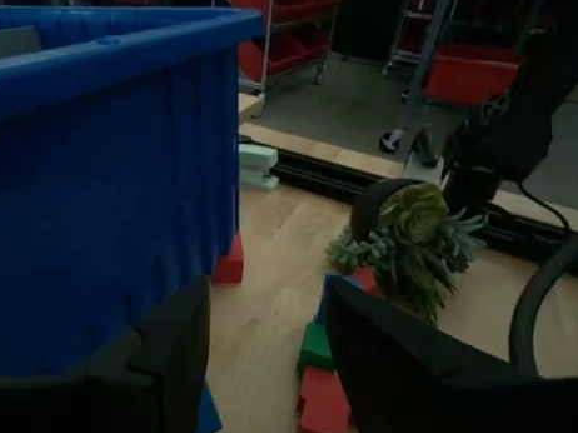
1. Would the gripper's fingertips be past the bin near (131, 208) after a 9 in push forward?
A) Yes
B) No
A
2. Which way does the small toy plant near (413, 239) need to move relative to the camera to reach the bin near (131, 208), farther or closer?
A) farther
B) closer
B
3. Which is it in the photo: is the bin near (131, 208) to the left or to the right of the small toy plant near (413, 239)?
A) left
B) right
A
